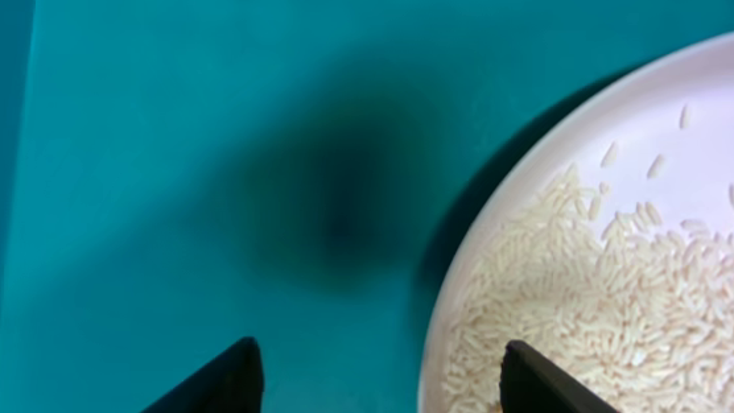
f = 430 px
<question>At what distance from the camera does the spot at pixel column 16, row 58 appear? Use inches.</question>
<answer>5.1 in.</answer>
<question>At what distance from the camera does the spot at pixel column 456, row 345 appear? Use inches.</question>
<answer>5.0 in.</answer>
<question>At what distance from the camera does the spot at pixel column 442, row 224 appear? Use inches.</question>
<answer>5.0 in.</answer>
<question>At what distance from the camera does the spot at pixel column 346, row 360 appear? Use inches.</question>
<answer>5.3 in.</answer>
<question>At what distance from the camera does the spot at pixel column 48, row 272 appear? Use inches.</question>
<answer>5.4 in.</answer>
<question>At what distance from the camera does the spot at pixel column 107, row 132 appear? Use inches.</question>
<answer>5.2 in.</answer>
